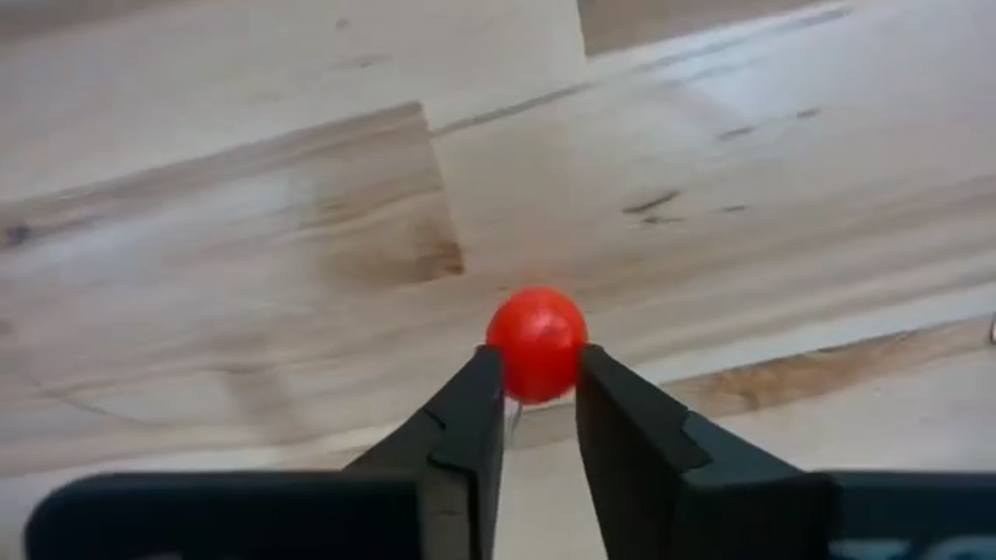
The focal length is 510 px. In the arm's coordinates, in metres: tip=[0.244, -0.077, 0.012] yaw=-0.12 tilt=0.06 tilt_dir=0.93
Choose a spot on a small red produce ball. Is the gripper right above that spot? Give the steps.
Small red produce ball: pixel (537, 332)
Going straight down, the gripper lands at: (548, 372)
Offset right in the image ~ -0.002 m
Offset up in the image ~ 0.008 m
Image right, in the arm's axes = (cos(yaw), sin(yaw)) = (cos(-0.12), sin(-0.12)) = (0.993, -0.120)
Image up, in the arm's axes = (-sin(yaw), cos(yaw)) = (0.120, 0.993)
Move = offset right * image right + offset up * image up = -0.002 * (0.993, -0.120) + 0.008 * (0.120, 0.993) = (-0.001, 0.008) m
New position = tip + move = (0.244, -0.077) + (-0.001, 0.008) = (0.243, -0.069) m
Length of the move = sqrt((-0.001)**2 + 0.008**2) = 0.008 m
Lined up (within 0.02 m)? 0.008 < 0.02, so yes
